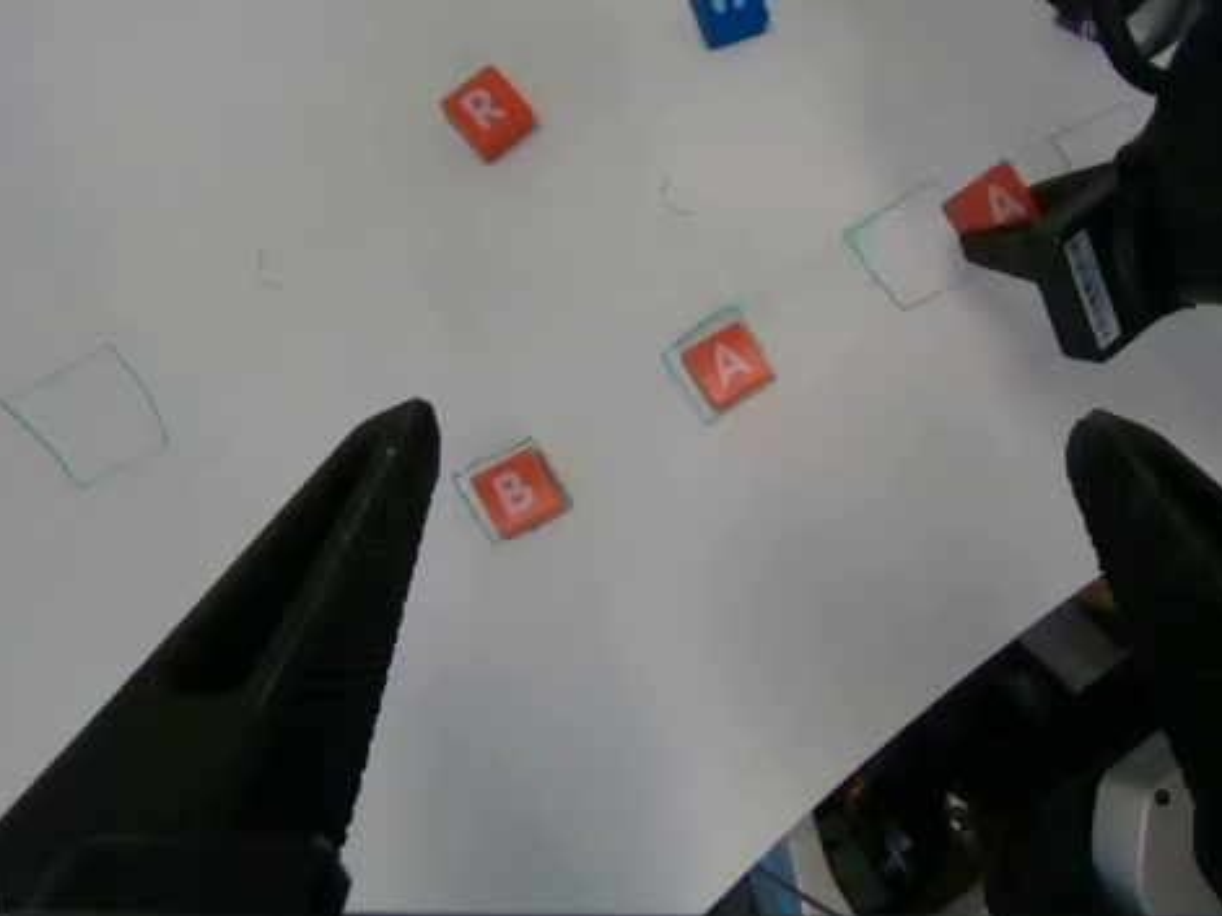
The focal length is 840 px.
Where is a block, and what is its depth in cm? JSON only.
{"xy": [486, 112], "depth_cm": 37.3}
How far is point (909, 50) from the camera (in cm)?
41.8
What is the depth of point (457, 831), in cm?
35.9
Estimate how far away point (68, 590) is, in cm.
34.9
